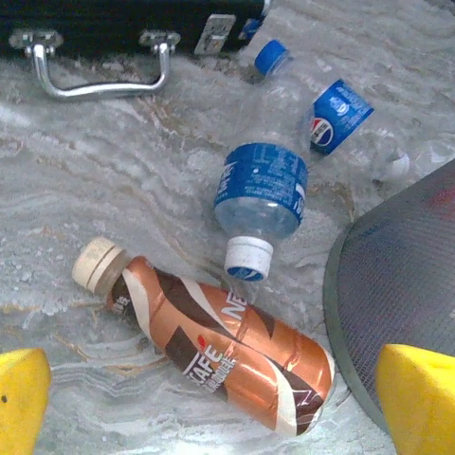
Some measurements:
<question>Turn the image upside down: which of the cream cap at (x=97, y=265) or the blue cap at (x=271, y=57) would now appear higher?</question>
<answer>the cream cap</answer>
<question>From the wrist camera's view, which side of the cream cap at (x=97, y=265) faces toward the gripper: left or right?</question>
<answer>right</answer>
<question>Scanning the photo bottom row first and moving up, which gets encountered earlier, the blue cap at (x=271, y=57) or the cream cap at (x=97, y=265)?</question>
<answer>the cream cap</answer>
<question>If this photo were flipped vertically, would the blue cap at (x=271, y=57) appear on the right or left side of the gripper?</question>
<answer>right</answer>
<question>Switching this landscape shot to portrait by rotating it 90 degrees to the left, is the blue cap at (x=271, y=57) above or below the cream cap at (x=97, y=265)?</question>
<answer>above</answer>
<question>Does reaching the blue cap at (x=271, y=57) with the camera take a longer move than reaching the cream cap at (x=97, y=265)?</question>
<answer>yes</answer>
